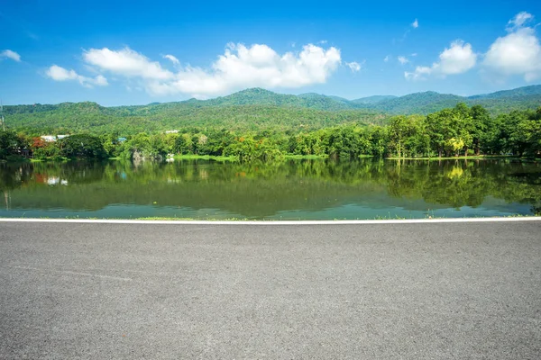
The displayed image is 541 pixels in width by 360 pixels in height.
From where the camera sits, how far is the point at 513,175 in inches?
1138

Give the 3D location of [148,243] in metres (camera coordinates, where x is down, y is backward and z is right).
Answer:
(1.06, -5.42, -2.03)

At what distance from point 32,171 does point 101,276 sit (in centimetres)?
5325

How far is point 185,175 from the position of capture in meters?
37.6

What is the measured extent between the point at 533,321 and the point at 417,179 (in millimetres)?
27108

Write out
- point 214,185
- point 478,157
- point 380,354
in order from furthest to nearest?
point 478,157, point 214,185, point 380,354

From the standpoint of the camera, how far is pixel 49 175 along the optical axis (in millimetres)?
38906

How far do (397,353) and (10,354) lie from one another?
3.23m

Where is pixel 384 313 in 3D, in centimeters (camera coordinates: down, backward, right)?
(134, -325, 114)

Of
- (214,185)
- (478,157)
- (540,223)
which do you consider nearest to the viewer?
(540,223)

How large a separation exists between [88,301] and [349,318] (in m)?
2.78

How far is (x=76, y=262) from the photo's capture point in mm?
4652

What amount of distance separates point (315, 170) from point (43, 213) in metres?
31.5

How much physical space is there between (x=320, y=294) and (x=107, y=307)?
230 centimetres

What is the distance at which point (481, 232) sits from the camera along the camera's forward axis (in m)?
5.68

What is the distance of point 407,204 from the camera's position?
54.4ft

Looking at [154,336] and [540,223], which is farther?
[540,223]

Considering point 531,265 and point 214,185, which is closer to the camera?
point 531,265

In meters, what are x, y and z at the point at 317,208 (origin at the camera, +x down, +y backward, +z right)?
(1.37, -15.77, 2.29)

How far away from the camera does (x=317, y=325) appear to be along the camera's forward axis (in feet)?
10.2

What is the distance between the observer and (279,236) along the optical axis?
224 inches

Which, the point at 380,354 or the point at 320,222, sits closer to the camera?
the point at 380,354

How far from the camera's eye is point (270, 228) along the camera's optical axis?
242 inches
